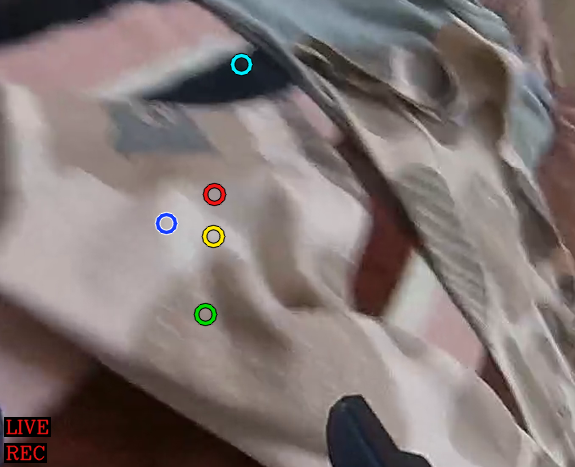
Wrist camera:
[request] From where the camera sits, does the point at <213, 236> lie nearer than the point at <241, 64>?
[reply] Yes
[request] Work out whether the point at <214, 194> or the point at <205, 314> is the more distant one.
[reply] The point at <214, 194>
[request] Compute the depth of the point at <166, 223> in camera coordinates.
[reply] 0.167m
